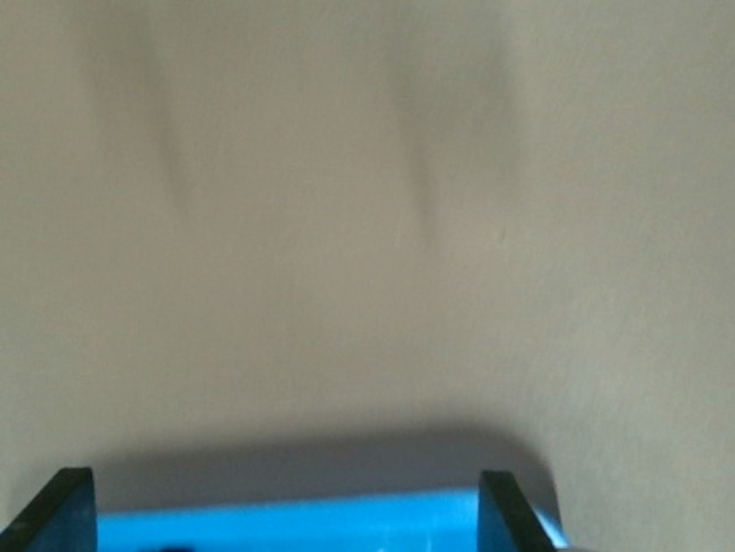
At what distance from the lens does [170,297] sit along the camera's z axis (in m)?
0.275

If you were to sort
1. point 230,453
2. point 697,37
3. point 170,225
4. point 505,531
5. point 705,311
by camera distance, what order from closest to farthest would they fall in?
point 505,531 < point 697,37 < point 705,311 < point 170,225 < point 230,453

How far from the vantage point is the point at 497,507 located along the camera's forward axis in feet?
0.445

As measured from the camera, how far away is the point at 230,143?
25.4 centimetres

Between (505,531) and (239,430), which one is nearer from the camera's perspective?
(505,531)

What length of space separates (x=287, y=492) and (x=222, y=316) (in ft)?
0.279

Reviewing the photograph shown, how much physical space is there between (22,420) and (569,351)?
25.1 centimetres

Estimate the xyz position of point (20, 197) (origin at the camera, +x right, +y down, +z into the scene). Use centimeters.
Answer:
(-15.2, -3.4, 27.4)

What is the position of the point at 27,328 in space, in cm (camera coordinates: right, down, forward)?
(-15.7, 2.4, 29.0)

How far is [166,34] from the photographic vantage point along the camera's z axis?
24.6 cm

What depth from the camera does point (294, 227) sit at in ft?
0.847

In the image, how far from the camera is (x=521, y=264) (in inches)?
9.76

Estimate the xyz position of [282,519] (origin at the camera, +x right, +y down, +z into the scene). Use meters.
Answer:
(-0.034, 0.096, 0.256)

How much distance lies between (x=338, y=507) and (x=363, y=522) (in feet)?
0.036

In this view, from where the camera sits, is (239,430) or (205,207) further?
(239,430)

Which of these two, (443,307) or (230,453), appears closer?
(443,307)

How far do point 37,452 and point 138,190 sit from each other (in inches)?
5.65

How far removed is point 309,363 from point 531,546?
0.161 meters

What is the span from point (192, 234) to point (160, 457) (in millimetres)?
108

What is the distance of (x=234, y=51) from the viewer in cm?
24.4

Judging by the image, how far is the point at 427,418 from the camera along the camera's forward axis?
270 mm

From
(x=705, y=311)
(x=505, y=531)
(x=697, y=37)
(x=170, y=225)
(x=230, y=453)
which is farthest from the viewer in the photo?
(x=230, y=453)

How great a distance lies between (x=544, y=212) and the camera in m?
0.242
